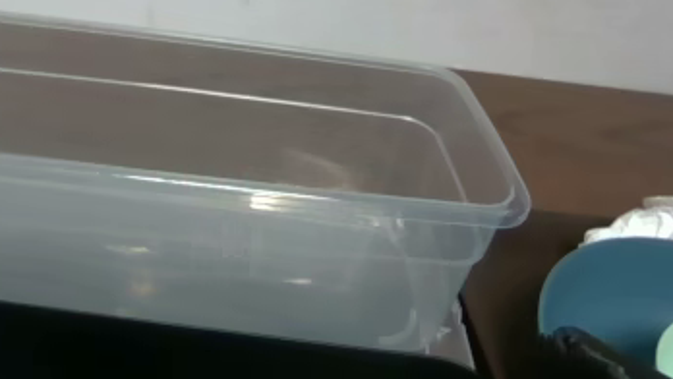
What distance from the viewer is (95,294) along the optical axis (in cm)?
27.5

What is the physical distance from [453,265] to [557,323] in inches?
2.86

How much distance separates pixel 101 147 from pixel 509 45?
1.431ft

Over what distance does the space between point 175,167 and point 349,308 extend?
15.3 cm

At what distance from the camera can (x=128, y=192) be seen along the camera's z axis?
0.236m

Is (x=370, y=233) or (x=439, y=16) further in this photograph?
(x=439, y=16)

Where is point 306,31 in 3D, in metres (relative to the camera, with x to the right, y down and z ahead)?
(-0.030, -0.154, 0.605)

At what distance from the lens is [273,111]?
0.364 m

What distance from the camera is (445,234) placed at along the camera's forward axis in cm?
26.4

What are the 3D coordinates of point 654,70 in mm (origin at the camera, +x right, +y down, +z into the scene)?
(325, -125, 686)

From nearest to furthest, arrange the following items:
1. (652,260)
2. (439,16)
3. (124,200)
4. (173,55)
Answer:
(124,200), (173,55), (652,260), (439,16)

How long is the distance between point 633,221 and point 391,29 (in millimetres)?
304

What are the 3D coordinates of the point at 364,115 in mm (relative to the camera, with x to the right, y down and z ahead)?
(15, -44, 369)

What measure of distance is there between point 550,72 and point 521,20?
71 millimetres

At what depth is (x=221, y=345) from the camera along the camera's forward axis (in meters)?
0.261

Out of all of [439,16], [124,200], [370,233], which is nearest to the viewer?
[124,200]

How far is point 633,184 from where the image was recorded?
1.712ft

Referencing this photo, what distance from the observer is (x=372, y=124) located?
37.2 centimetres

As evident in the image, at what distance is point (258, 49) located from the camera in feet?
1.135

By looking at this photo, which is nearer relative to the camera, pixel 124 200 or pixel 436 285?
pixel 124 200

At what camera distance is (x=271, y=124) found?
0.369 meters

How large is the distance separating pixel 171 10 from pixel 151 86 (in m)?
0.254
